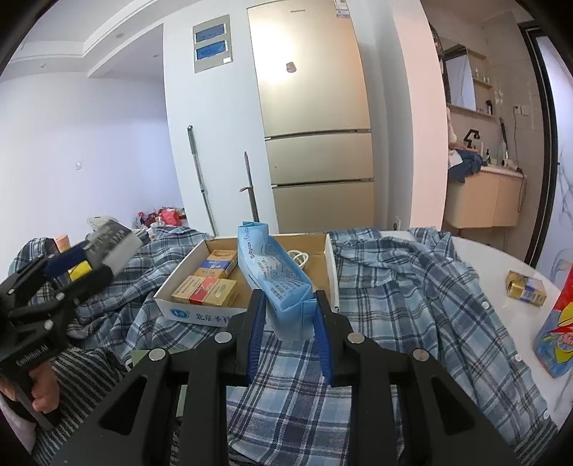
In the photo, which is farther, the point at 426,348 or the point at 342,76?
the point at 342,76

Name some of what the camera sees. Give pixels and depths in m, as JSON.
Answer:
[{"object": "cardboard box", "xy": [193, 315], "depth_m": 0.256}, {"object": "small cartons", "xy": [206, 290], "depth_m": 0.296}, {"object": "blue wipes pack", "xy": [273, 276], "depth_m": 0.115}]

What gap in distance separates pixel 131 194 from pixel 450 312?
10.919 ft

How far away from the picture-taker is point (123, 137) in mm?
2157

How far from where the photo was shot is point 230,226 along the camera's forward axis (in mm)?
1849

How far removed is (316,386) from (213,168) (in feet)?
5.68

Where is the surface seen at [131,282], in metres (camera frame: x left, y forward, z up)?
(0.298, 0.344, -0.083)

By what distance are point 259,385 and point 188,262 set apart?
0.25m

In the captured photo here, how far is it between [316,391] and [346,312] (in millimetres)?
119

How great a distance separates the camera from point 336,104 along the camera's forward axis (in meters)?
0.89

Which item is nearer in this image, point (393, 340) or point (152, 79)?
point (393, 340)

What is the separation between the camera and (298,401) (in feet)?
0.54

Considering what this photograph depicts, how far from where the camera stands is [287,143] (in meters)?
1.01

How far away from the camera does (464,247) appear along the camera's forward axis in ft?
1.14

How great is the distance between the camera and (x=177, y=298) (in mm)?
284

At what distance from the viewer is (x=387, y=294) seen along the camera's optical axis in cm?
28.1

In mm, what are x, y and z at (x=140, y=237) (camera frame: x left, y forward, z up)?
(421, 541, 7)

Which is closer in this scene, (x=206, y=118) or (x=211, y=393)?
(x=211, y=393)
